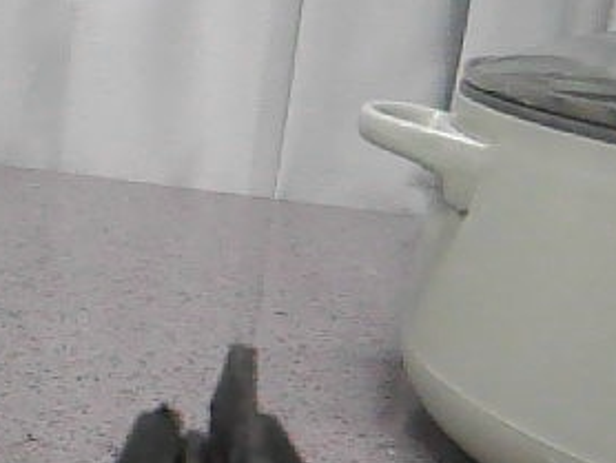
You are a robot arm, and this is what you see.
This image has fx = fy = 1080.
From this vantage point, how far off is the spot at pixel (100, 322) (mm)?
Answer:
493 mm.
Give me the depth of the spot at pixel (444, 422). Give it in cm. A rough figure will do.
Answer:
39 cm.
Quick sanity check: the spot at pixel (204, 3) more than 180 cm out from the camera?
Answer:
No.
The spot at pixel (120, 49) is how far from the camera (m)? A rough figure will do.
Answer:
0.76 m.
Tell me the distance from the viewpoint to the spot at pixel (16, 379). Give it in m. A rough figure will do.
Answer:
0.42 m.
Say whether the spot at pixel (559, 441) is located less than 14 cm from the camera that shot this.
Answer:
No.
